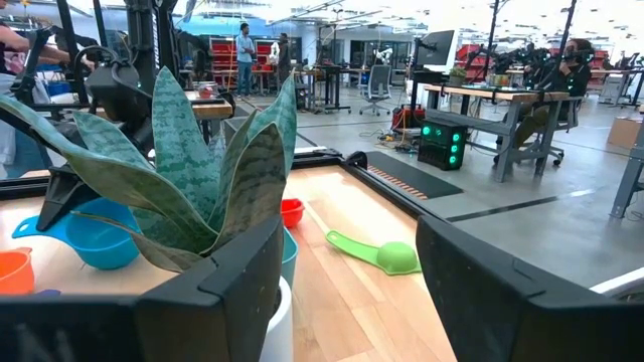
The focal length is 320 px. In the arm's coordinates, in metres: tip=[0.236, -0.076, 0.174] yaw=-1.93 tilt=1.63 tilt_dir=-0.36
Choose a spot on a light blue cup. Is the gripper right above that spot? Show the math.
Light blue cup: at (86, 239)
Where the gripper would land: below the picture
Offset right in the picture ≈ -0.306 m
Offset up in the picture ≈ 0.257 m
Picture right, in the arm's axes = (cos(yaw), sin(yaw)) = (cos(-1.93), sin(-1.93)) = (-0.352, -0.936)
Picture up, in the arm's axes = (-sin(yaw), cos(yaw)) = (0.936, -0.352)
Move = offset right × picture right + offset up × picture up = -0.306 × (-0.352, -0.936) + 0.257 × (0.936, -0.352) = (0.348, 0.196) m
New position = tip + move = (0.236, -0.076) + (0.348, 0.196) = (0.584, 0.120) m
Length of the move = √(0.348² + 0.196²) = 0.399 m
Lined up (within 0.02 m)? 0.399 ≥ 0.02, so no
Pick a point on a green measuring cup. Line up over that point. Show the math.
Green measuring cup: at (394, 257)
Where the gripper would land: below the picture
Offset right in the picture ≈ 0.080 m
Offset up in the picture ≈ 0.264 m
Picture right, in the arm's axes = (cos(yaw), sin(yaw)) = (cos(-1.93), sin(-1.93)) = (-0.352, -0.936)
Picture up, in the arm's axes = (-sin(yaw), cos(yaw)) = (0.936, -0.352)
Move = offset right × picture right + offset up × picture up = 0.080 × (-0.352, -0.936) + 0.264 × (0.936, -0.352) = (0.219, -0.168) m
New position = tip + move = (0.236, -0.076) + (0.219, -0.168) = (0.455, -0.244) m
Length of the move = √(0.219² + (-0.168)²) = 0.276 m
Lined up before moving (within 0.02 m)? 0.276 ≥ 0.02, so no
